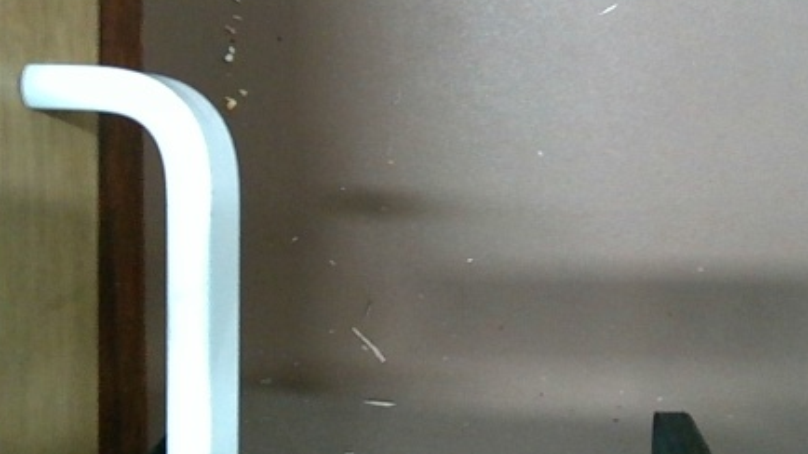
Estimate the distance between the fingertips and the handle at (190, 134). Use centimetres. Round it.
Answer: about 9 cm
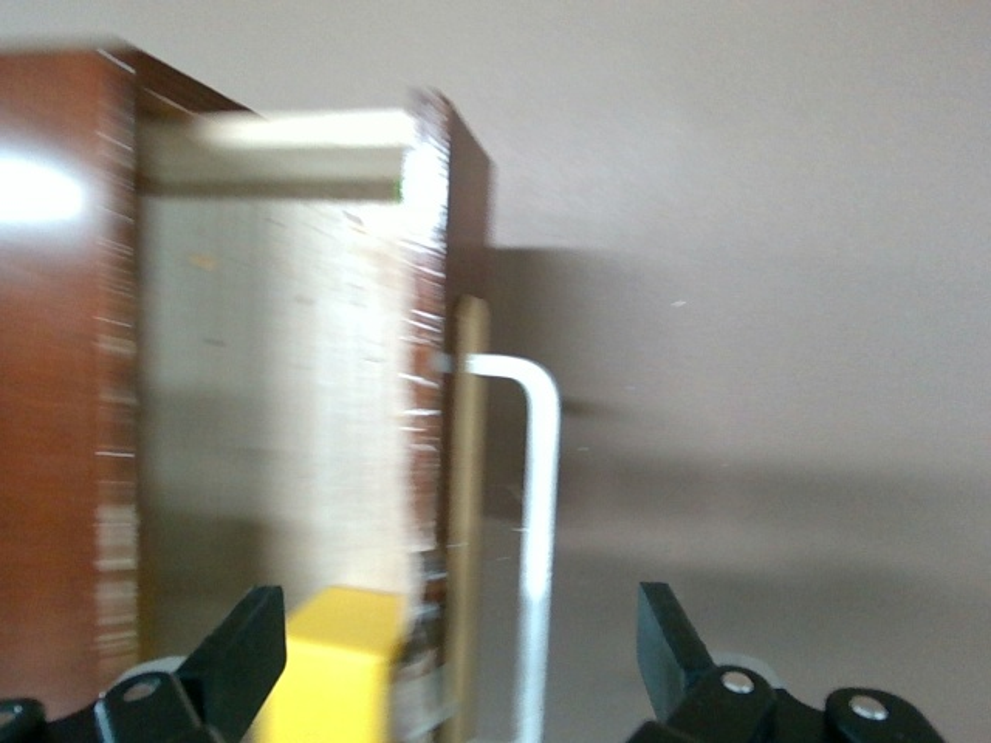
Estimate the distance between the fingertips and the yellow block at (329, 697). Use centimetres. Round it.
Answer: about 8 cm
